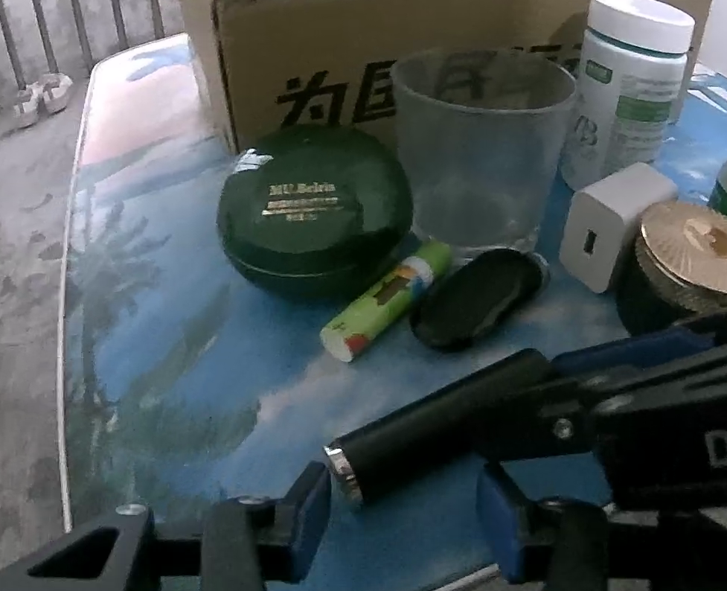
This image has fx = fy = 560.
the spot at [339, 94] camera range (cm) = 25.3
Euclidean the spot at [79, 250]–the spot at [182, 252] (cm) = 7.0
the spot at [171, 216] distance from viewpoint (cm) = 29.7
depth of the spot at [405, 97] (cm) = 20.9
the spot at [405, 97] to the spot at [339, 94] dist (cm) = 5.4
